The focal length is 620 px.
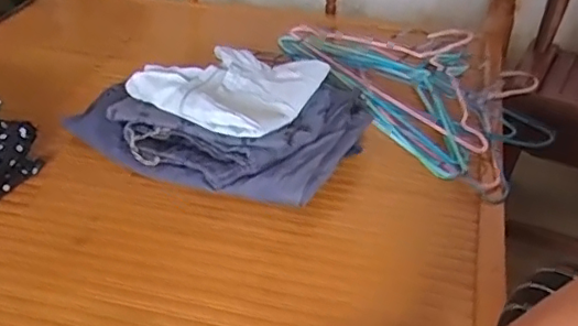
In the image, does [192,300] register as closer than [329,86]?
Yes

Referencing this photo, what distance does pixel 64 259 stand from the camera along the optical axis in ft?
1.889

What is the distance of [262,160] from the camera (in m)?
0.639

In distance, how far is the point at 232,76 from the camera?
2.442ft

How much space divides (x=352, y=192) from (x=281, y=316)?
192 mm

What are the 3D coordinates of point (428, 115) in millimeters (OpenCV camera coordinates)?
(178, -61, 782)

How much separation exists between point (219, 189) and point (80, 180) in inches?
6.23

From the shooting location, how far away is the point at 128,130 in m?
0.697

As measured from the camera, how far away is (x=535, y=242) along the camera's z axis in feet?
3.421

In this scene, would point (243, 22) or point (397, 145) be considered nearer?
point (397, 145)

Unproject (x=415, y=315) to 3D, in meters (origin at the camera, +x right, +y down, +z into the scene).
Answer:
(0.107, 0.129, 0.519)

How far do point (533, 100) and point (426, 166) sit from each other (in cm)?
28.6

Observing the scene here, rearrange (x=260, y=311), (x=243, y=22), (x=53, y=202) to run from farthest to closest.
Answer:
1. (x=243, y=22)
2. (x=53, y=202)
3. (x=260, y=311)

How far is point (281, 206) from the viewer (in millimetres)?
633

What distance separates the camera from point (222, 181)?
0.646 m

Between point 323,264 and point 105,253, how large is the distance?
0.667 feet

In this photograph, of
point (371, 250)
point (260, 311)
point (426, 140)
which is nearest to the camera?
point (260, 311)

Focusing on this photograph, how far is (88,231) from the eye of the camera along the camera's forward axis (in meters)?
0.605

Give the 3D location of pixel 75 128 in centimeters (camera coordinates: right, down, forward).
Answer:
(-25.0, -4.1, 72.9)

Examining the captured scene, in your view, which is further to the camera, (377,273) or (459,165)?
(459,165)

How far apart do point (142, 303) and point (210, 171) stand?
0.570 ft

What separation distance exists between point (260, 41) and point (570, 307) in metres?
0.981

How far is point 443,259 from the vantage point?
58.0 centimetres
